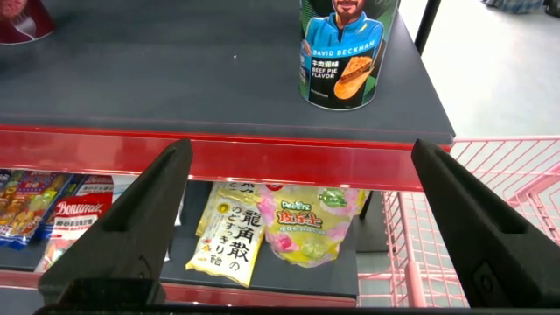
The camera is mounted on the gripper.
Query: Check if the dark teal can at pixel (x=348, y=52) is closer to camera than pixel (x=80, y=213). (yes/no)
Result: Yes
Query: depth from camera for pixel (x=117, y=216)
Give it in cm.
Result: 8.1 cm
Query: Please determine whether pixel (x=148, y=44) is closer to the camera than pixel (x=535, y=48). (yes/no)
Result: Yes
Query: does pixel (x=81, y=251) exceed 3 cm in distance from the camera
(yes/no)
Result: Yes
Query: I'd like the distance from the camera to pixel (x=409, y=175). Give it in cm.
Result: 22.6 cm
Query: What's the camera's distance to pixel (x=26, y=267) in cm?
Result: 58.4 cm
Query: Any idea how far the dark teal can at pixel (x=348, y=52) is from pixel (x=148, y=44) in cm?
Result: 24.5 cm
